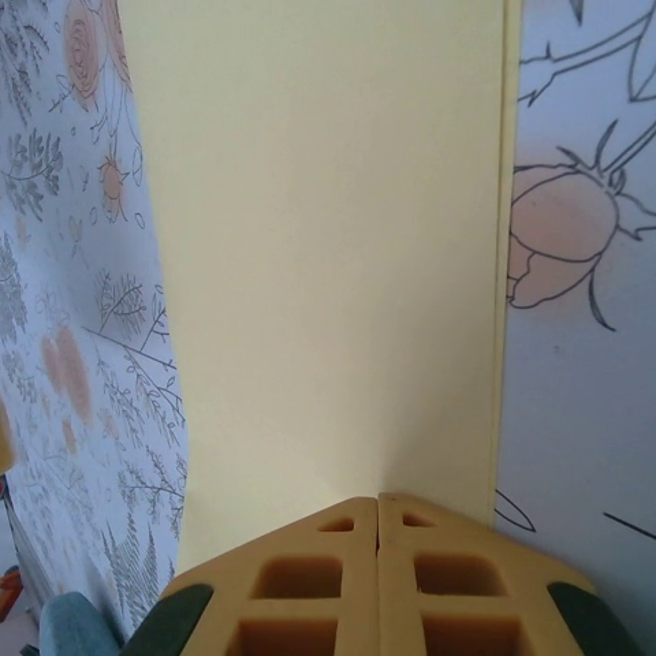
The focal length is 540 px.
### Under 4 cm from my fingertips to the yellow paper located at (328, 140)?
No

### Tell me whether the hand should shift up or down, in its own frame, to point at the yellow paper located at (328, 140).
Up

